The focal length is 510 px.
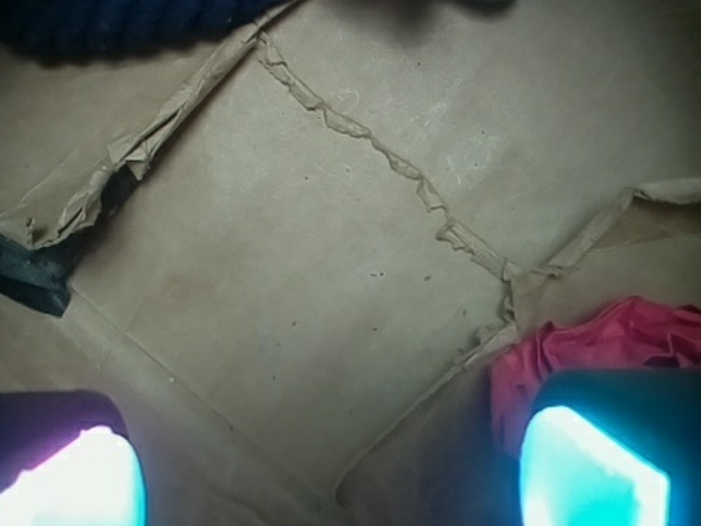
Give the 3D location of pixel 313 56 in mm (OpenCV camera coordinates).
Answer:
(-10, -59, 143)

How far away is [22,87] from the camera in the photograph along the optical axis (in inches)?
5.62

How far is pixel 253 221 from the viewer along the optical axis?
5.81 inches

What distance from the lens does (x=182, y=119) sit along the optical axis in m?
0.144

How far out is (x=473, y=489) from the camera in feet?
0.462

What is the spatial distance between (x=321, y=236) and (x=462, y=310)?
46mm

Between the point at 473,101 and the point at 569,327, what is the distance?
0.066 metres

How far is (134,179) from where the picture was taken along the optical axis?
0.142 meters

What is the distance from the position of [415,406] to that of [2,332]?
0.404 feet

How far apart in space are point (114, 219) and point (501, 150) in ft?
0.377

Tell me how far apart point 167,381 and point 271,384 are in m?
0.032

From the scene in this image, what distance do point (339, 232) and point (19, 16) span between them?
0.370 feet

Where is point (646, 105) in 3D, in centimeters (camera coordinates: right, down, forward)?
(8.2, -4.3, 14.1)

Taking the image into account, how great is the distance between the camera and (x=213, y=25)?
5.15 inches

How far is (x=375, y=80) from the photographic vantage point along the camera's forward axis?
0.471ft

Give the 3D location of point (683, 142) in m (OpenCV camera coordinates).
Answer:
(0.092, -0.033, 0.142)

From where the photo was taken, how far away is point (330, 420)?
152mm

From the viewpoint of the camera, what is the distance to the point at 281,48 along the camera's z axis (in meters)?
0.143
